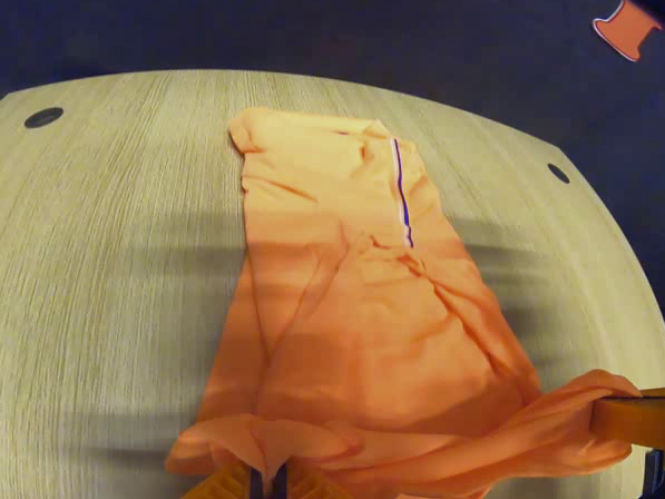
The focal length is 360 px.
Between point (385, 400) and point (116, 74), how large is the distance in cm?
62.3

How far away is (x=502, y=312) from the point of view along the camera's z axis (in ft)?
0.97

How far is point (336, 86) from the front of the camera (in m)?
0.54

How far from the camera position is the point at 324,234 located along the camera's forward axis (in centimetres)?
28.9

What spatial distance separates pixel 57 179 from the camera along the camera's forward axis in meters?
0.28

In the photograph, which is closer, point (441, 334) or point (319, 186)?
point (441, 334)

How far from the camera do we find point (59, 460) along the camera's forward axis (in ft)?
0.42

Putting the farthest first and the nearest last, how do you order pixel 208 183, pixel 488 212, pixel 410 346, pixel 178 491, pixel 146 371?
1. pixel 488 212
2. pixel 208 183
3. pixel 410 346
4. pixel 146 371
5. pixel 178 491

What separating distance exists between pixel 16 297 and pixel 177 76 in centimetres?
44.3

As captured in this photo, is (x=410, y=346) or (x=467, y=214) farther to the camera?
(x=467, y=214)

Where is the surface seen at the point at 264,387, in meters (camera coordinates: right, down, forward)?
(-0.039, 0.092, 0.194)

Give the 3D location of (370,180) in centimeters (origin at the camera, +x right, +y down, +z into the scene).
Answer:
(3.9, -7.8, 34.9)

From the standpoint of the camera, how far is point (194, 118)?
0.39 metres

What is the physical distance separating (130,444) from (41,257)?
18.4cm

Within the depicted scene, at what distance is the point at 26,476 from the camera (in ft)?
0.36

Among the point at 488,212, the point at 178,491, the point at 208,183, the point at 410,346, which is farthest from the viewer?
the point at 488,212

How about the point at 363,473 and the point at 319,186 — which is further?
the point at 319,186

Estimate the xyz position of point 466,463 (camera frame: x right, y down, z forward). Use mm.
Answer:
(86, 134, 162)

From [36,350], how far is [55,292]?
2.07 inches

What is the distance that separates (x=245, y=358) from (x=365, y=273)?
0.383 feet

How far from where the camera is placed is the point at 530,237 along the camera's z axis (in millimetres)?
395

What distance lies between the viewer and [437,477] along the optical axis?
6.20 inches

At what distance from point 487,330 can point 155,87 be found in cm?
53.4
